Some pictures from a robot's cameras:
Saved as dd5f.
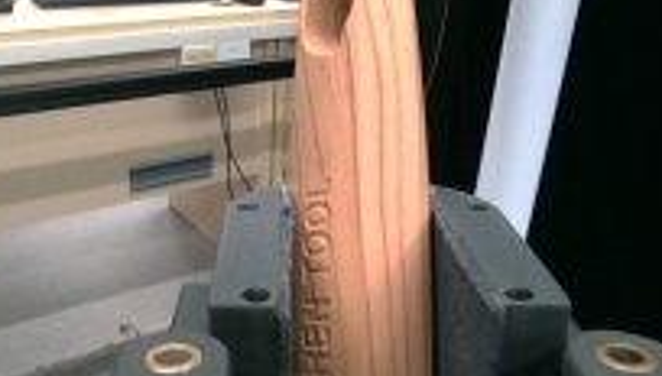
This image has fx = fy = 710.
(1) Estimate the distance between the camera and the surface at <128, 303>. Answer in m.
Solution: 1.83 m.
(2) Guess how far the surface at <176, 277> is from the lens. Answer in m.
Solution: 1.97 m.
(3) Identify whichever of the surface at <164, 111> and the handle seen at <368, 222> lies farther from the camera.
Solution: The surface at <164, 111>.
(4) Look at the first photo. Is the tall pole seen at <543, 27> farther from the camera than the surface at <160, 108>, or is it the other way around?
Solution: The surface at <160, 108>.
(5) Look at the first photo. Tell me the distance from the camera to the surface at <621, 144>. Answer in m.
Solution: 1.29 m.
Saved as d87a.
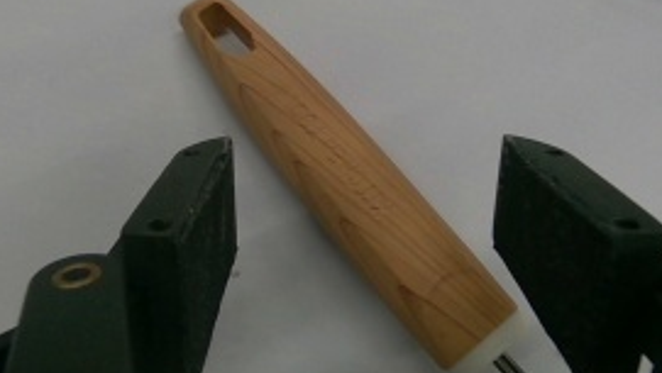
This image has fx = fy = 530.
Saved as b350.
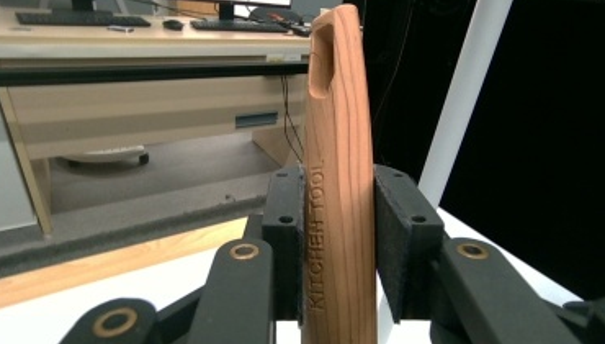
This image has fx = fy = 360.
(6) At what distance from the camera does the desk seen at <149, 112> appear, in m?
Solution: 1.42 m.
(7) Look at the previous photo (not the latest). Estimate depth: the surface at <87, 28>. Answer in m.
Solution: 0.15 m.
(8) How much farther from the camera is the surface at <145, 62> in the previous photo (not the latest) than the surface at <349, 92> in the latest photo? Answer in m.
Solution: 0.06 m.
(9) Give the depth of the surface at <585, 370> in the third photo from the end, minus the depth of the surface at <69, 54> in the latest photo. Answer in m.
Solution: -1.08 m.
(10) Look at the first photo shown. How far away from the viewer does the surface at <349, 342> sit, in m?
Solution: 0.09 m.
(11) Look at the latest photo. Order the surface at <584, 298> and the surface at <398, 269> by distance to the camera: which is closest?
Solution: The surface at <398, 269>.
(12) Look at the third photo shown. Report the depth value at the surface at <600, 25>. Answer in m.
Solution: 0.95 m.
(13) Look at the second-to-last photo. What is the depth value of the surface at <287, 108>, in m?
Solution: 0.13 m.
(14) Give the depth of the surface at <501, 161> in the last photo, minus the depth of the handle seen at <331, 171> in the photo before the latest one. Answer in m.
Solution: 1.11 m.
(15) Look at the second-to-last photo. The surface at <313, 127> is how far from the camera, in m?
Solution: 0.13 m.
